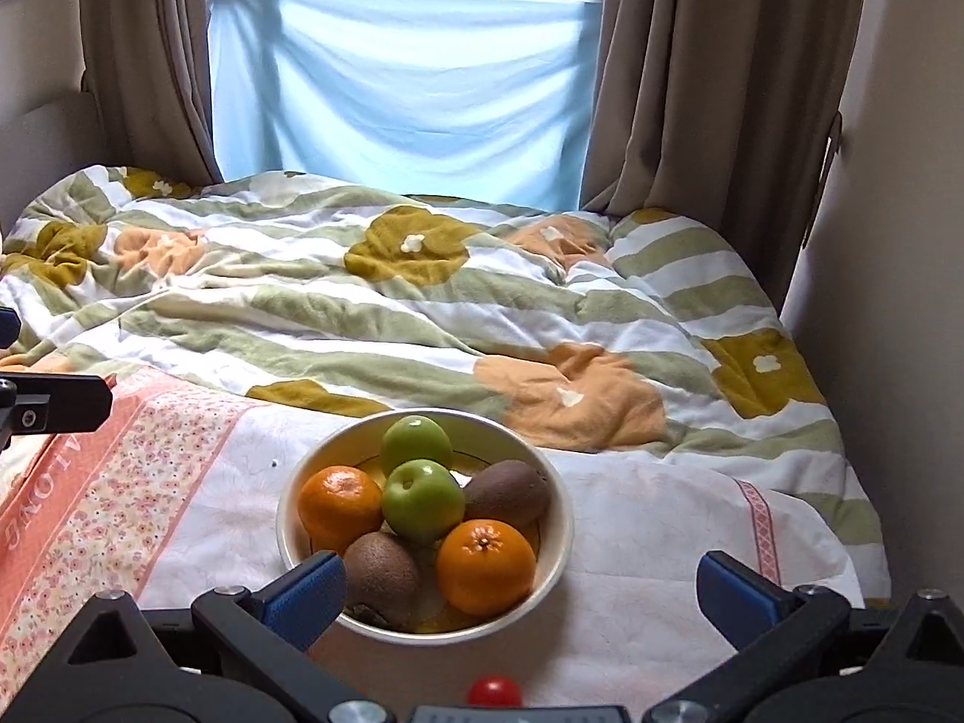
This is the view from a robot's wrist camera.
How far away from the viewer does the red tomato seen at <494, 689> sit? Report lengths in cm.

28.3 cm

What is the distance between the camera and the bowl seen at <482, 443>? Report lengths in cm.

43.1 cm

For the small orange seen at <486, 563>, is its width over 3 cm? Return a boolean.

True

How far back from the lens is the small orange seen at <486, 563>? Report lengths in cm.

31.4 cm

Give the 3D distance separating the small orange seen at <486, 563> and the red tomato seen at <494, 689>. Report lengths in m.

0.074 m

